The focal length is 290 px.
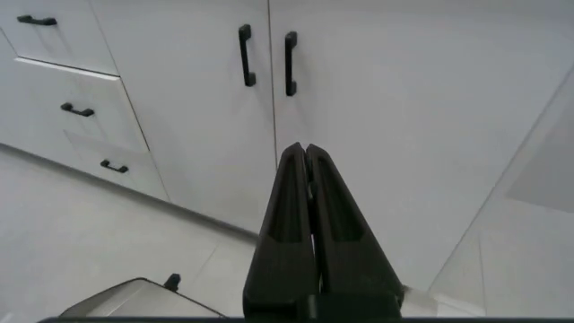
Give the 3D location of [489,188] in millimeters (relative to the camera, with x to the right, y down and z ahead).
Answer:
(351, 45, 490)

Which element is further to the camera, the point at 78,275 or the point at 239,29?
the point at 78,275

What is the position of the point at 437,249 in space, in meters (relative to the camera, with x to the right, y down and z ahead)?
(0.337, 0.192, 0.633)

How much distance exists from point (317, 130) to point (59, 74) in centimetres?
67.1

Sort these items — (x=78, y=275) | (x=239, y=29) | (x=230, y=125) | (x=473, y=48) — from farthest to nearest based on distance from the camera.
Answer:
1. (x=78, y=275)
2. (x=230, y=125)
3. (x=239, y=29)
4. (x=473, y=48)

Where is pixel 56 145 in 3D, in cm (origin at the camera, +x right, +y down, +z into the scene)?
(-78.3, -5.9, 100.0)

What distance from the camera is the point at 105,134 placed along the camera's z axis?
2.740ft

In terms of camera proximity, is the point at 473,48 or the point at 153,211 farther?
the point at 153,211

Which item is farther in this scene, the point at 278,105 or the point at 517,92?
the point at 278,105

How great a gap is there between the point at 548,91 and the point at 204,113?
1.896 ft

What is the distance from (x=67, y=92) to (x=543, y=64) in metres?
0.984

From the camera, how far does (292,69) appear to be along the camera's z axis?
19.25 inches

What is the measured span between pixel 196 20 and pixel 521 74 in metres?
0.488

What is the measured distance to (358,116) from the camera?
497 mm

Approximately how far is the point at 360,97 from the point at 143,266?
794 mm

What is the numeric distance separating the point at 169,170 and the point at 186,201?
13.6 centimetres

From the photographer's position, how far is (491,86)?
386 millimetres

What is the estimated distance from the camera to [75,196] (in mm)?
1081

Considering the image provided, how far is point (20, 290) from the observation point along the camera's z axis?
2.795 feet

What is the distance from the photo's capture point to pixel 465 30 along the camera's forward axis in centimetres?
35.7

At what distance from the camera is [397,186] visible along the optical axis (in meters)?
0.563

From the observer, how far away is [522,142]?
41.7cm

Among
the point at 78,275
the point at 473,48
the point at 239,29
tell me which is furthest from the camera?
the point at 78,275
